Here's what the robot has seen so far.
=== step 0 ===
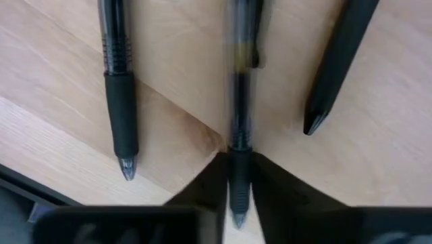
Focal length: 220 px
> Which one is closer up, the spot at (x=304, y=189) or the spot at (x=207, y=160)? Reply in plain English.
Going with the spot at (x=304, y=189).
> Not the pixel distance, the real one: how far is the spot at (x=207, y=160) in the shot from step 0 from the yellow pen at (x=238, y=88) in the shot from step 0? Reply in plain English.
~3.7cm
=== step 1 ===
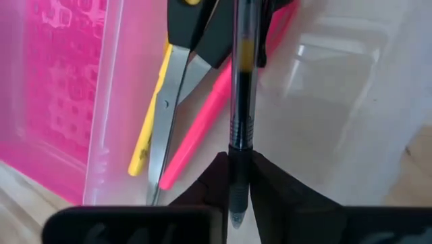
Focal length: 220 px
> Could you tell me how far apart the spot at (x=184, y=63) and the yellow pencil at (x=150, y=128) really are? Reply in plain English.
About 4.8cm, straight-line.
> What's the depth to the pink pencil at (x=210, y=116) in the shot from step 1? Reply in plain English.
11.4cm, roughly.
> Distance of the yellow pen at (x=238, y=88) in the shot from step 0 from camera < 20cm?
yes
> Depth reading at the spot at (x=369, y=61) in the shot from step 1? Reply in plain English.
8.8cm, roughly.
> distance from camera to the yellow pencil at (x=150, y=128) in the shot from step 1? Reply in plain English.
Its depth is about 13.5cm.
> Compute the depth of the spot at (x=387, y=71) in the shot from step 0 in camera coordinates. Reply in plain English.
Its depth is about 6.9cm.
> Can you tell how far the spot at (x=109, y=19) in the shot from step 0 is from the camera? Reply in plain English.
Its depth is about 7.4cm.
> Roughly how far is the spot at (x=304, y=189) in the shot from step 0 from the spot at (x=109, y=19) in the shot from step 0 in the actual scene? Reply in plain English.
approx 8.5cm
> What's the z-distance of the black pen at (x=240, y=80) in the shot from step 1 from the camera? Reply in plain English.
Somewhere near 8.3cm.
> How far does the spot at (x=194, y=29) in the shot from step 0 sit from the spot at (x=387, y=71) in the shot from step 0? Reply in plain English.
roughly 6.4cm
